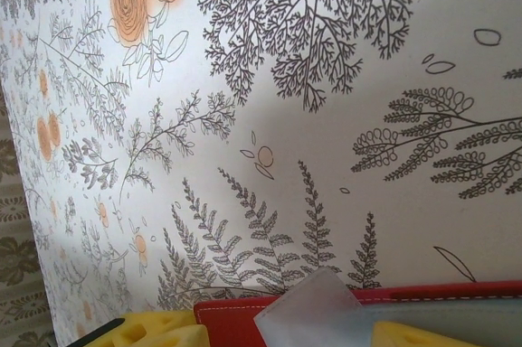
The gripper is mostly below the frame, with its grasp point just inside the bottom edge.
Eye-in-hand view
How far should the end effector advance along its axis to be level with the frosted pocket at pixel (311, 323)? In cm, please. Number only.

1.8

